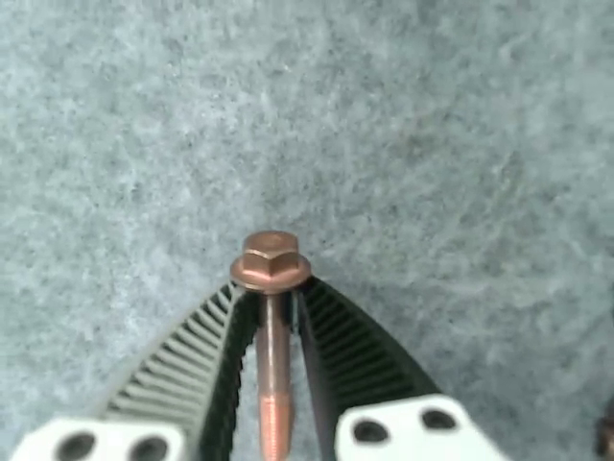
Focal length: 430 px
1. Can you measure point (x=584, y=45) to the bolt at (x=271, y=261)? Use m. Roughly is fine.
0.12m
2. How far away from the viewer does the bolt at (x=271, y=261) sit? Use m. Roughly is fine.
0.11m
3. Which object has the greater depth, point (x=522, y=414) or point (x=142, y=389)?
point (x=522, y=414)
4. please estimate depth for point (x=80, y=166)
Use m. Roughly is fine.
0.16m
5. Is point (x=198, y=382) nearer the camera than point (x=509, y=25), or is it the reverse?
point (x=198, y=382)
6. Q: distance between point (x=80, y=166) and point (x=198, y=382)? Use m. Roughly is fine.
0.11m
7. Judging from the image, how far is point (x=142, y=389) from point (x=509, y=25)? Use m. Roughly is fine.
0.15m
